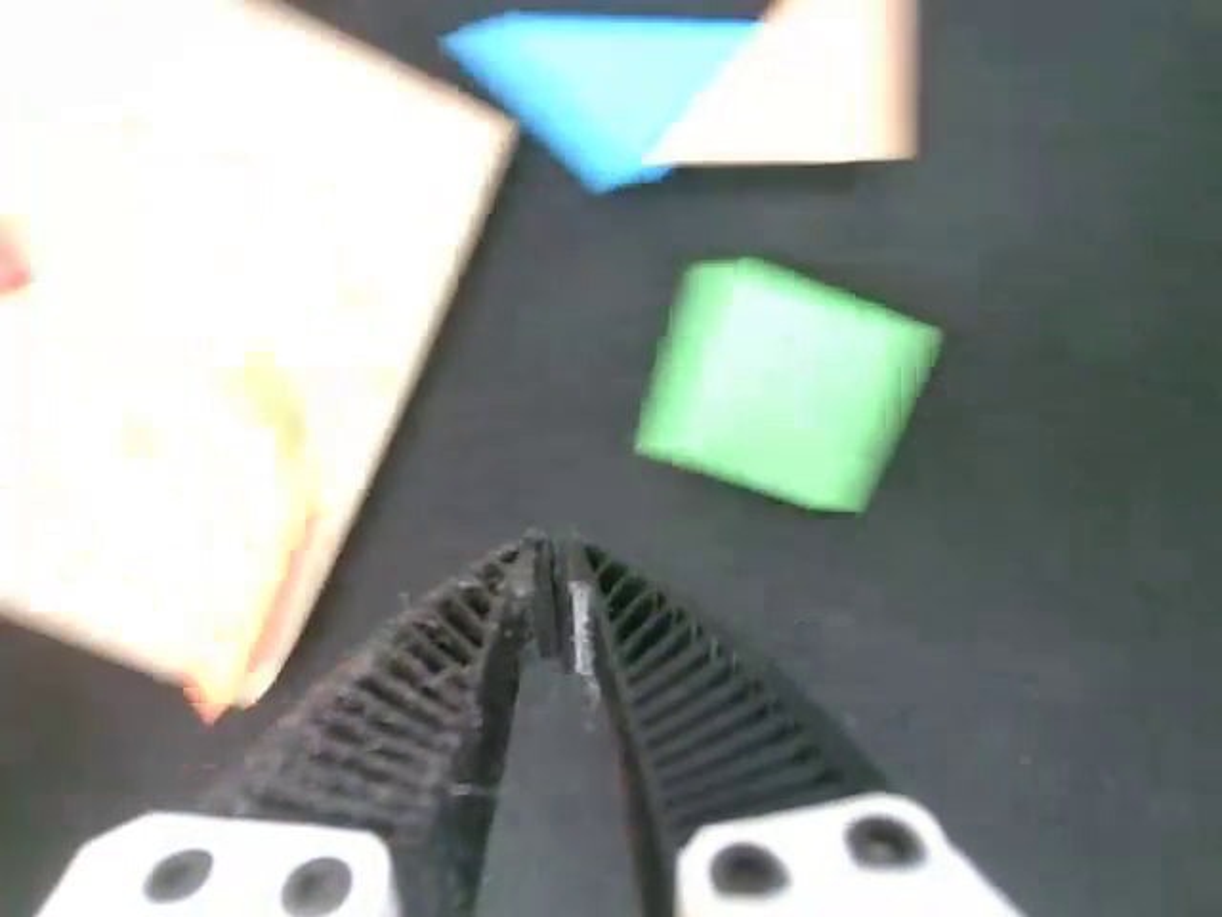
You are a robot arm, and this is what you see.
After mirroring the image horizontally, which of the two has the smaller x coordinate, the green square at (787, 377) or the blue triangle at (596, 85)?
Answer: the green square
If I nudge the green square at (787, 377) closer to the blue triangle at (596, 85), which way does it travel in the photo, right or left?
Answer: left
